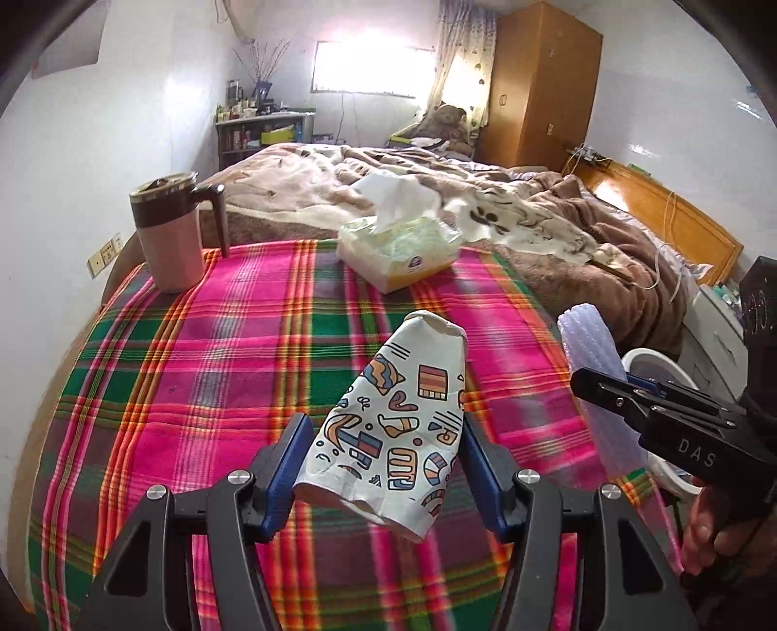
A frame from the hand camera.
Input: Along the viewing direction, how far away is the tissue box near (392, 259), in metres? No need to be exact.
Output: 0.31 metres or so.
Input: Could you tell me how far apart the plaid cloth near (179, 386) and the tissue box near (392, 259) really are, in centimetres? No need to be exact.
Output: They're about 24 centimetres apart.
